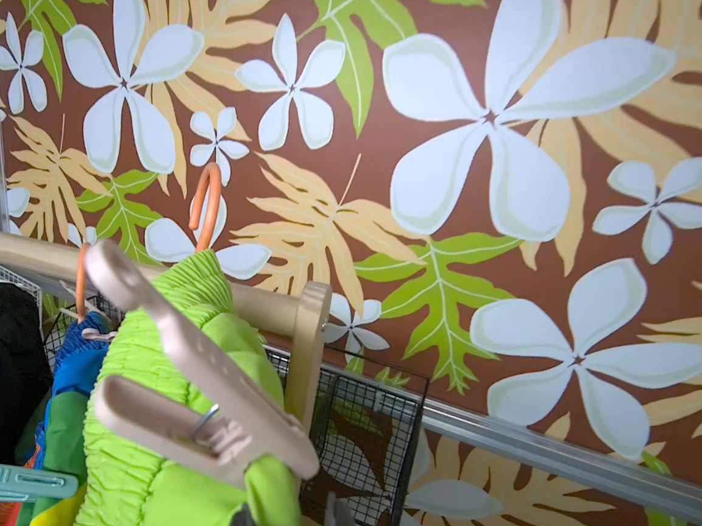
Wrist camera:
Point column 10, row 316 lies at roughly 35.4 cm from the camera.
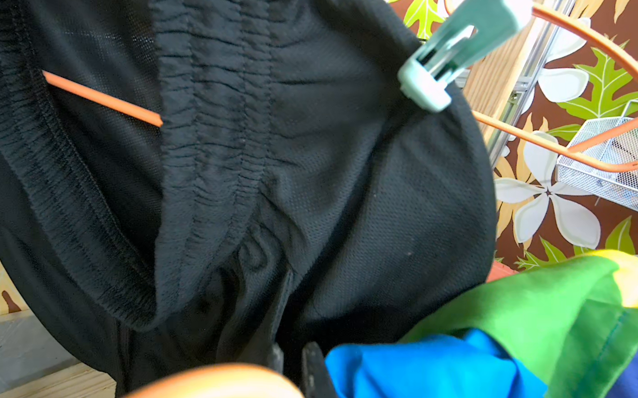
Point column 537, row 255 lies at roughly 80.8 cm from the camera.
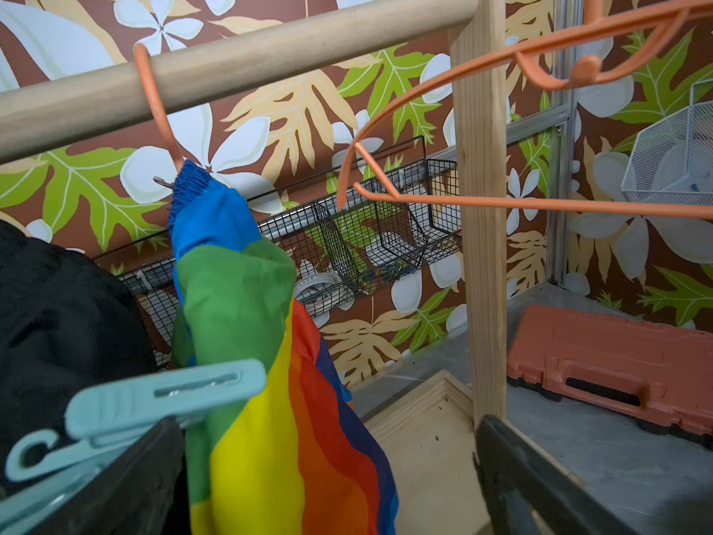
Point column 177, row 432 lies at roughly 8.8 cm from the camera.
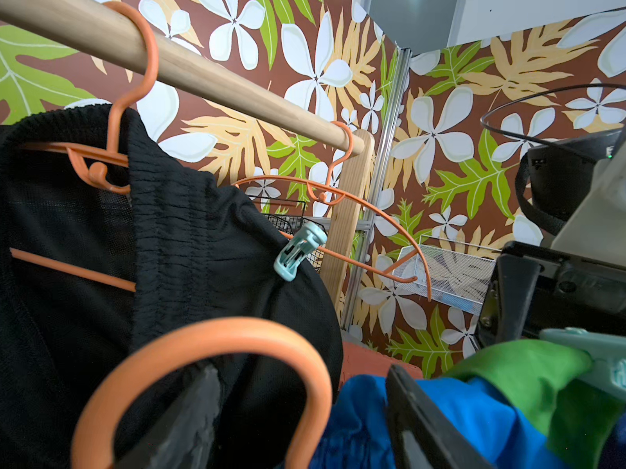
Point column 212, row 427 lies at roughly 8.8 cm from the camera.
